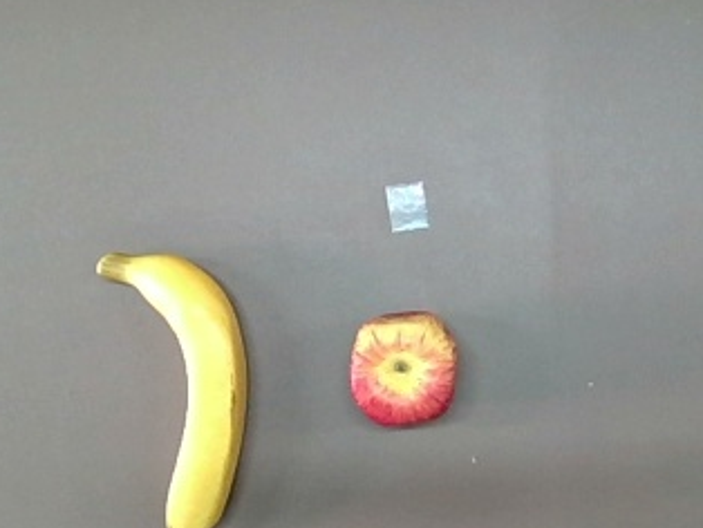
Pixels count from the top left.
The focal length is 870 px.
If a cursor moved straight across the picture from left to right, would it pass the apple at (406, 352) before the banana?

no

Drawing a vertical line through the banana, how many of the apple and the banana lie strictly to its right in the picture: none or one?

one

